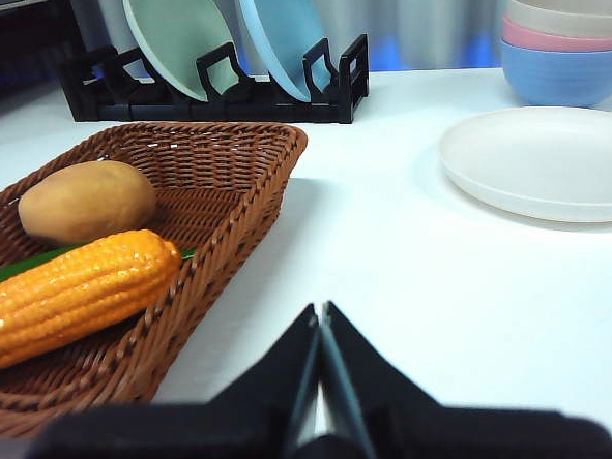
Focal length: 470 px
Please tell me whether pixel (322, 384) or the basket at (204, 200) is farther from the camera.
The basket at (204, 200).
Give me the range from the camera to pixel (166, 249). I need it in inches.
Roughly 10.4 in.
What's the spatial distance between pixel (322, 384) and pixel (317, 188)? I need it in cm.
Roughly 32.1 cm.
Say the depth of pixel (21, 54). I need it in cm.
Roughly 71.9 cm.
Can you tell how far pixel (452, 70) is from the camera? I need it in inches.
Roughly 27.3 in.
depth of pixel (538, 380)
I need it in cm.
Roughly 22.9 cm.
